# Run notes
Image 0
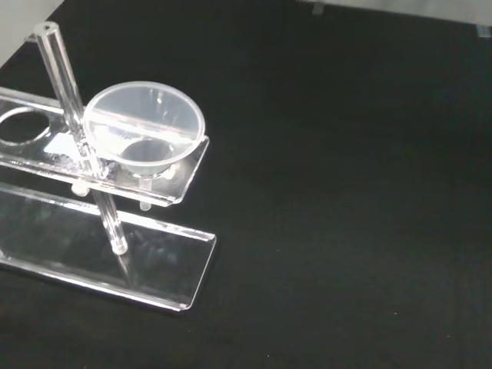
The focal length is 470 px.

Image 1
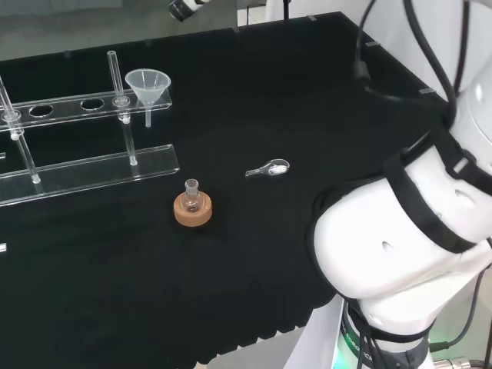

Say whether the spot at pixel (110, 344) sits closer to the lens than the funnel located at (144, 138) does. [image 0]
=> no
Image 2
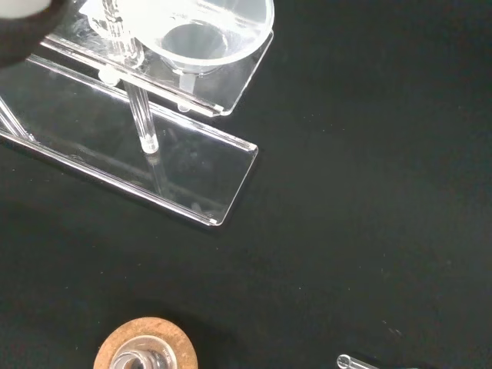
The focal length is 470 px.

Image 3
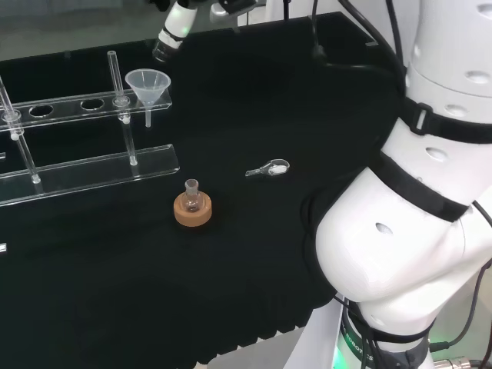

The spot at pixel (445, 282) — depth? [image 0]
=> roughly 52.3 cm
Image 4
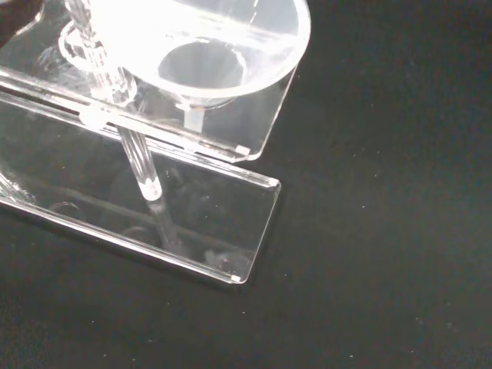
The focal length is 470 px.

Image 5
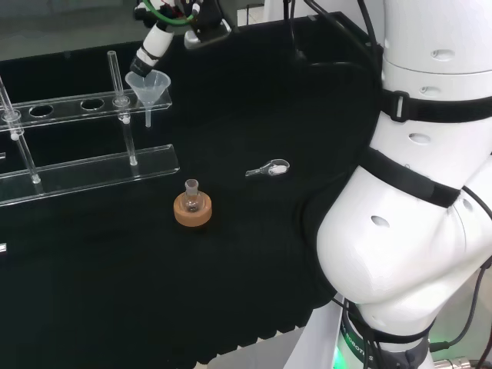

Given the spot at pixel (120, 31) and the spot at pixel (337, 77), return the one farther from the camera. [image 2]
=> the spot at pixel (337, 77)
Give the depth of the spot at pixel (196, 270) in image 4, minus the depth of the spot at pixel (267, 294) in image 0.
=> -13.9 cm
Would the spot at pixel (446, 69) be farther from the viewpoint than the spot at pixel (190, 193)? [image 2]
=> yes
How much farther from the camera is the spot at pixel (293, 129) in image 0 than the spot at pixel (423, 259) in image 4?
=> 29.7 cm
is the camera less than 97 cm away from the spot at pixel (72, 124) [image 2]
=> yes
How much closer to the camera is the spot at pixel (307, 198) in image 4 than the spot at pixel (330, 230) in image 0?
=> 16.3 cm
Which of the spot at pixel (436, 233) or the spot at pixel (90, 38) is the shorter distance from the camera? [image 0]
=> the spot at pixel (436, 233)
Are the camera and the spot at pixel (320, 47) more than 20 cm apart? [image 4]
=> yes
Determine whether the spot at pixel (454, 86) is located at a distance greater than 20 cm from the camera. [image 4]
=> yes
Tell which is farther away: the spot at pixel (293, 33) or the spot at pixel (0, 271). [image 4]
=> the spot at pixel (0, 271)
